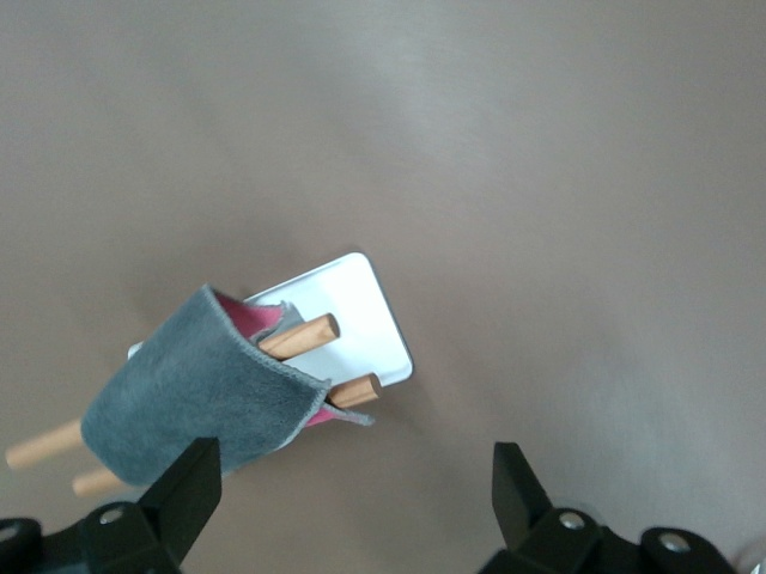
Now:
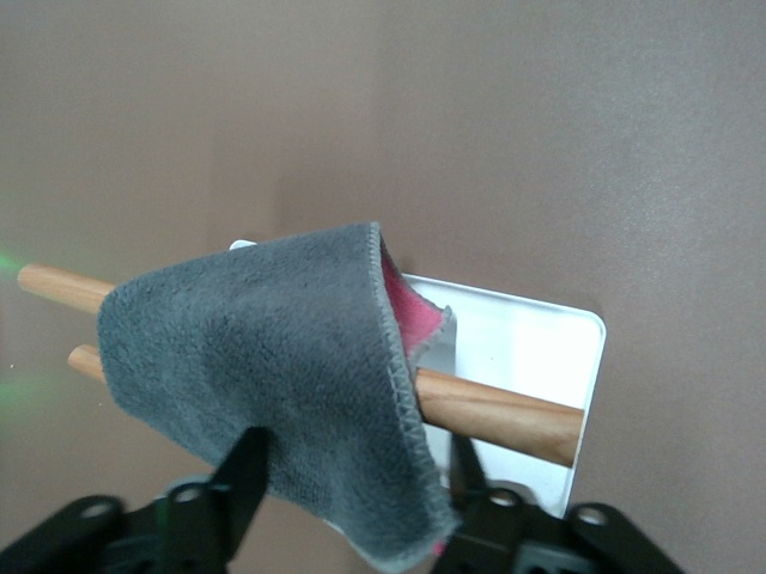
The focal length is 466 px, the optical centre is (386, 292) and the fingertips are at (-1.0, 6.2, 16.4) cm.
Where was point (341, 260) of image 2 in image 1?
[197, 318]
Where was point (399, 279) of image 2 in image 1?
[242, 304]
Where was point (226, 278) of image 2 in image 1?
[141, 368]
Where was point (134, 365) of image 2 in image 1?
[124, 447]
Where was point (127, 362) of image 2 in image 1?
[119, 449]
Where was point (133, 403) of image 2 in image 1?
[137, 472]
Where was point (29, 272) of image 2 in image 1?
[14, 454]
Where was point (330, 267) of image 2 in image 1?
[194, 325]
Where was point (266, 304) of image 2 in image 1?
[171, 364]
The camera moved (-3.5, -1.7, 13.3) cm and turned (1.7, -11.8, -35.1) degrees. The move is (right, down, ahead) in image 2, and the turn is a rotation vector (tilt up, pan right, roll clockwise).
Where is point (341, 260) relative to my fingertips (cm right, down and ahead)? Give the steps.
Match in image 1: (197, 318)
Lens distortion: small, but there's too little parallax to triangulate reliably
Estimated depth ≈ 16.3 cm
Right of the camera = (x - centre x) × depth / focal length = (341 - 386) × 16.3 / 466 = -1.6 cm
Down from the camera = (y - centre y) × depth / focal length = (260 - 292) × 16.3 / 466 = -1.1 cm
Offset = (right, down, depth) - fingertips = (-1.6, -1.1, 16.3) - (-1.0, 6.2, 16.4) = (-0.6, -7.3, -0.1) cm
Between the fingers? no
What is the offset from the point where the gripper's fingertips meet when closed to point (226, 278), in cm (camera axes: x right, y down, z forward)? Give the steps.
Match in image 1: (141, 368)
Lens distortion: small, but there's too little parallax to triangulate reliably
Estimated depth ≈ 16.4 cm
Right of the camera = (x - centre x) × depth / focal length = (226 - 386) × 16.4 / 466 = -5.6 cm
Down from the camera = (y - centre y) × depth / focal length = (278 - 292) × 16.4 / 466 = -0.5 cm
Offset = (right, down, depth) - fingertips = (-5.6, -0.5, 16.4) - (-1.0, 6.2, 16.4) = (-4.6, -6.7, 0.0) cm
Between the fingers? no
